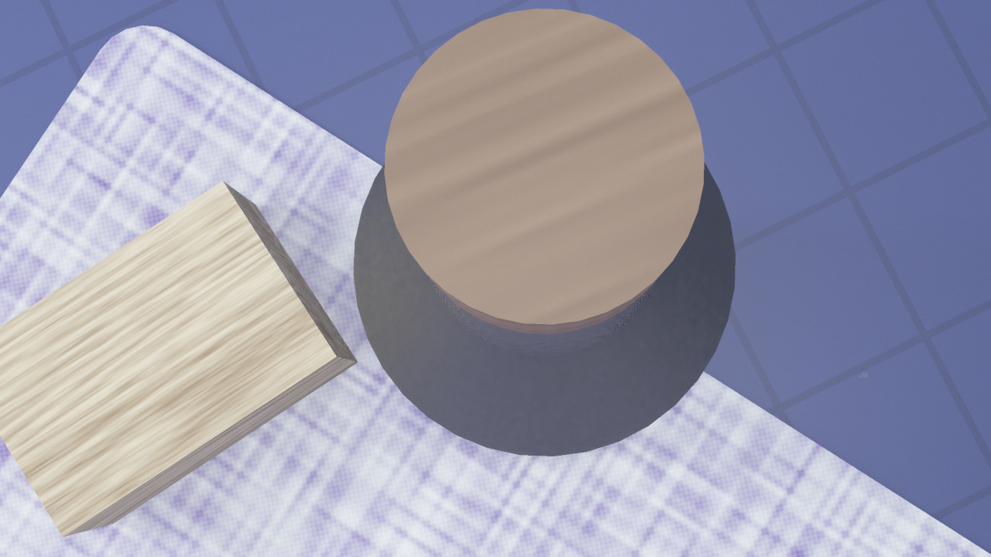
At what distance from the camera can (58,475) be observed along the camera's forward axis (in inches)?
12.97

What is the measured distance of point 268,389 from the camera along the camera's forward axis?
0.330 m

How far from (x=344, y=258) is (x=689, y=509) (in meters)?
0.106

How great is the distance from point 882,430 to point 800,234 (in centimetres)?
5.3

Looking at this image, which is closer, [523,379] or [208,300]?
[523,379]

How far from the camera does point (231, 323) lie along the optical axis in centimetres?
33.1

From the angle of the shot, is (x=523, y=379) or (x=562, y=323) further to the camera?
(x=523, y=379)

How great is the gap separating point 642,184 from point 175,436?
0.215 m

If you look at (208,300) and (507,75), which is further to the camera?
(208,300)

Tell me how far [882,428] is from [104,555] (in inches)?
7.71

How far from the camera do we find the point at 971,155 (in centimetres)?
36.9

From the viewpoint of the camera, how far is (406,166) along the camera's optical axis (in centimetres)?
13.8

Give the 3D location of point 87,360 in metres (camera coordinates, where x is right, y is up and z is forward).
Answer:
(-0.092, -0.019, 0.331)

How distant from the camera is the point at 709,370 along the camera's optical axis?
1.202ft

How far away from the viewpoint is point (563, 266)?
0.137 metres

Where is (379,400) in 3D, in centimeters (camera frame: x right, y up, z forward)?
(-2.9, -3.1, 36.7)

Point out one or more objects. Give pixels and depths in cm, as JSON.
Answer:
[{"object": "block", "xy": [160, 360], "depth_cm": 33.1}]

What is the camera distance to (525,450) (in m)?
0.225
